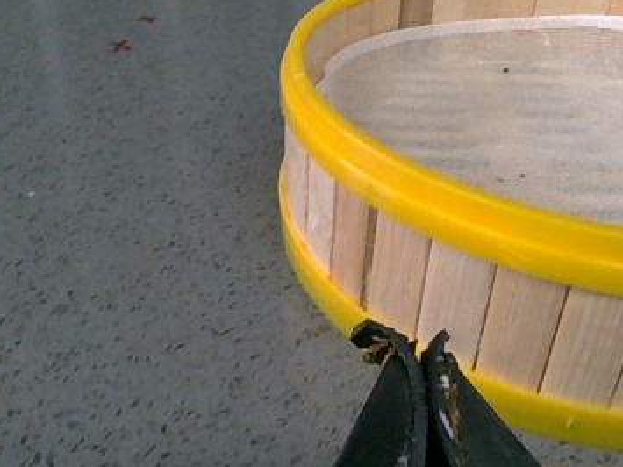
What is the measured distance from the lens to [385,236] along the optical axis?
18.5 centimetres

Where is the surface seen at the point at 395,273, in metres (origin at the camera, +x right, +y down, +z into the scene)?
(0.023, 0.011, 0.189)

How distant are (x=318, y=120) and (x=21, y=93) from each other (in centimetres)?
21.8

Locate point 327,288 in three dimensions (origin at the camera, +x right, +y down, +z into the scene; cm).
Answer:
(0.5, 1.7, 21.6)

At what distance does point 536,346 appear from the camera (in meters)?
0.173

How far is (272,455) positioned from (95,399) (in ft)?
0.174

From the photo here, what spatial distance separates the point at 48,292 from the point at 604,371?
0.171 m

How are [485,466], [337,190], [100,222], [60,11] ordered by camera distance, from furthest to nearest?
[60,11], [100,222], [337,190], [485,466]

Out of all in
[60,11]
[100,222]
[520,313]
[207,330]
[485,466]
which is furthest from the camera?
[60,11]

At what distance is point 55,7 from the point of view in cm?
46.2

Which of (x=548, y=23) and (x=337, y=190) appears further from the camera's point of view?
(x=548, y=23)

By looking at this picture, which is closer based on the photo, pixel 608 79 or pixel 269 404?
pixel 269 404

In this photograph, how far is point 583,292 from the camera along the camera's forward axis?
159 millimetres

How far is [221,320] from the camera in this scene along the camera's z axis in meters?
0.223

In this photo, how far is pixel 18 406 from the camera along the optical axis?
0.194 meters

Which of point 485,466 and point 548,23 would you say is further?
point 548,23

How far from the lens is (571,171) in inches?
9.82

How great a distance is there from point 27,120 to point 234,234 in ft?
0.446

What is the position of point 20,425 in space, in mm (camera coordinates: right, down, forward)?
(-77, 51, 189)

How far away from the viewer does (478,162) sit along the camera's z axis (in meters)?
0.252

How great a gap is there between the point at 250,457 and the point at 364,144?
8.6cm

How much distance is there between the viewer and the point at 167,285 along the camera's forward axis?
0.774 feet

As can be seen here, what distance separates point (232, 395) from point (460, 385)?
0.393 feet
